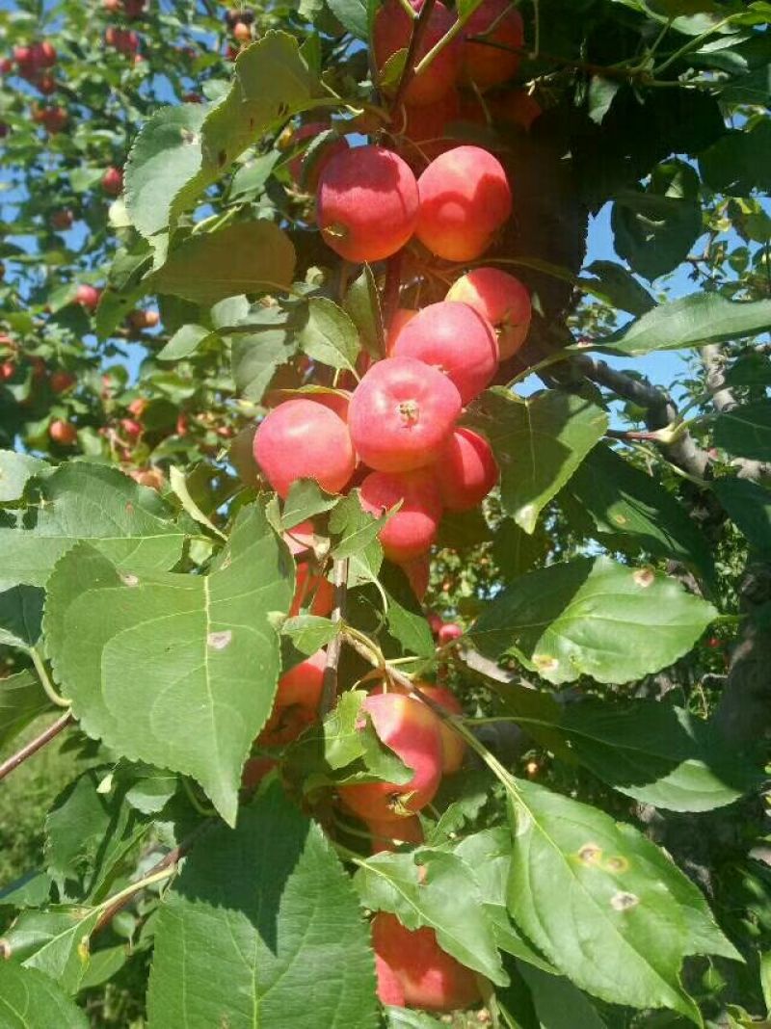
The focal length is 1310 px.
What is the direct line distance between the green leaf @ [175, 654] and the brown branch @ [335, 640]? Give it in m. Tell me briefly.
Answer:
The distance from the green leaf @ [175, 654] to the brown branch @ [335, 640] is 0.103 m.
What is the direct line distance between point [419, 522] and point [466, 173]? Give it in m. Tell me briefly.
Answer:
The distance from point [419, 522] to point [466, 173] is 0.138 m.
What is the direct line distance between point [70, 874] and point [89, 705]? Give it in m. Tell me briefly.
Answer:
The distance from point [70, 874] to point [89, 705] is 0.194 m.
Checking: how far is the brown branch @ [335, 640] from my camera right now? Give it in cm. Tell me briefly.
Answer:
Seen from the camera, the brown branch @ [335, 640] lies at a depth of 46.9 cm.
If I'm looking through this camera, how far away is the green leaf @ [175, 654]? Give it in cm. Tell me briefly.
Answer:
From where the picture was taken, the green leaf @ [175, 654] is about 37.5 cm away.
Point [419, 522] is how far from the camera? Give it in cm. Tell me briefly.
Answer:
The range from the camera to point [419, 522] is 48.0 cm.
